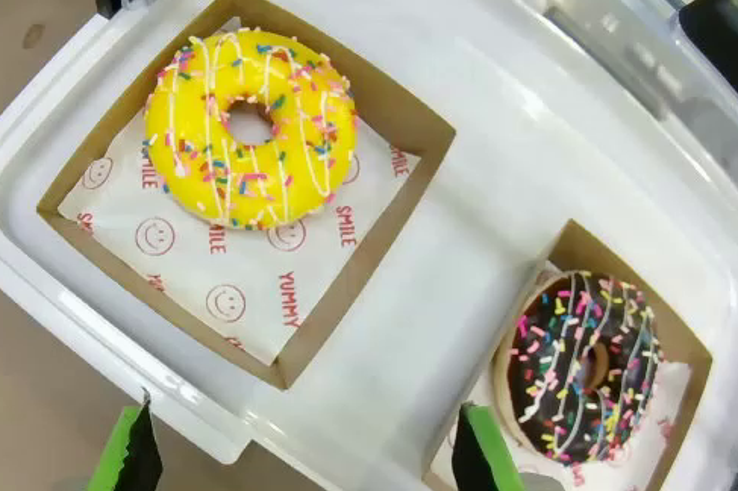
To be in the horizontal centre of the wrist-camera image, the chocolate donut at (578, 359) would need to be nudged to the left.
In camera directions, the chocolate donut at (578, 359) must be moved to the yellow donut at (235, 185) by 0.150 m left, 0.074 m up and 0.001 m back.
